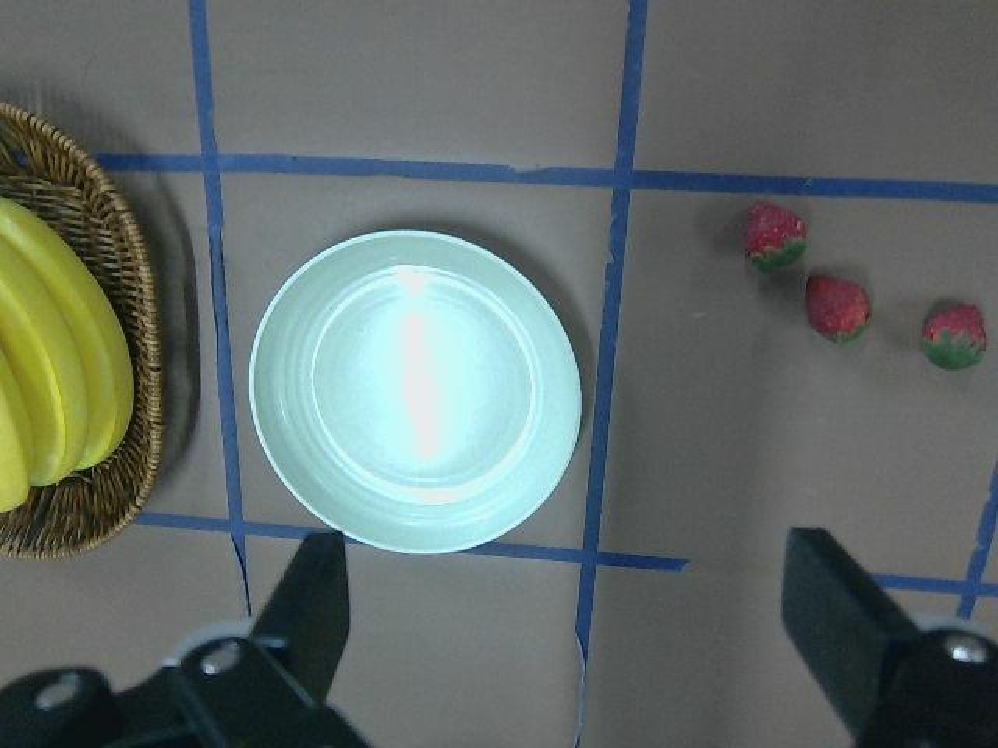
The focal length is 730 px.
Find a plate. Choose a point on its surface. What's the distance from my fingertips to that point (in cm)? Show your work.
Where the fingertips would meet: pixel (563, 548), depth ≈ 15.9 cm
Plate: pixel (417, 396), depth ≈ 44.3 cm
Ahead = object depth − fingertip depth = 44.3 − 15.9 = 28.4 cm
Right of the fingertips ≈ -6.8 cm
Down from the fingertips ≈ -2.4 cm
Straight-line distance = √(ahead² + right² + down²) = √(28.4² + (-6.8)² + (-2.4)²) = 29.3 cm
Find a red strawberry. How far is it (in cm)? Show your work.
Position in the image: (777, 232)
Edges: (775, 206), (775, 268)
Span in the image = 268 − 206 = 62 px
Real span ≈ 3.3 cm
Distance = focal length × real span ÷ span in the image = 730 × 3.3 ÷ 62 = 38.9 cm
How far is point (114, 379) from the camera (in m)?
0.424
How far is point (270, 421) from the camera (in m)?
0.441
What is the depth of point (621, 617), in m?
0.484
